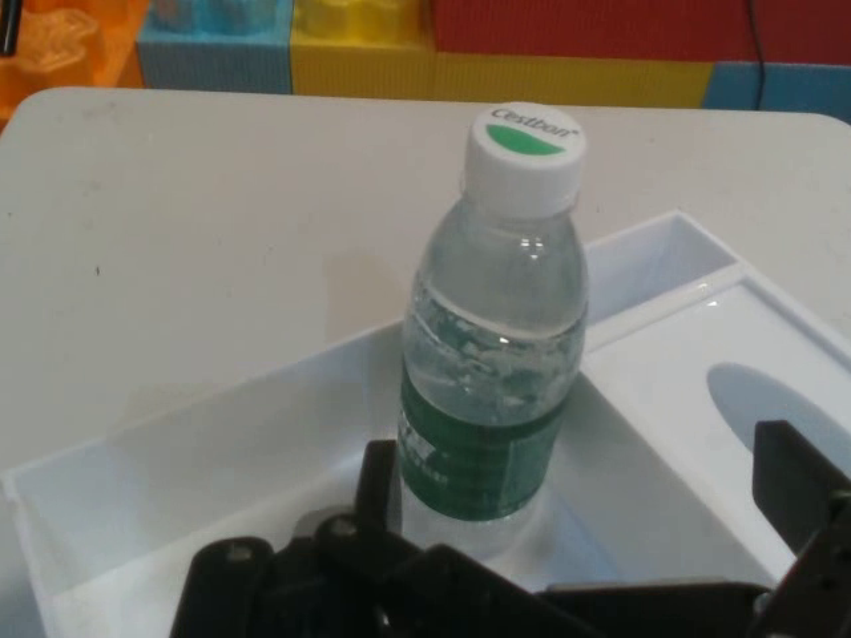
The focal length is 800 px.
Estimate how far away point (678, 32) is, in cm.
83.5
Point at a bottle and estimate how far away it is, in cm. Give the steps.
Position in the image: (497, 311)
Opposite edges: (409, 308), (581, 349)
Size in the image = √((581 − 409)² + (349 − 308)²) = 177 px
Physical size ≈ 5.7 cm
Distance from the camera = focal length × physical size / size in the image = 800 × 5.7 / 177 = 25.8 cm
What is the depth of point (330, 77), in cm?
83.8
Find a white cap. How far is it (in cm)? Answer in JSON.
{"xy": [524, 146], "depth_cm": 21.1}
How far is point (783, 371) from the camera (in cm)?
31.9
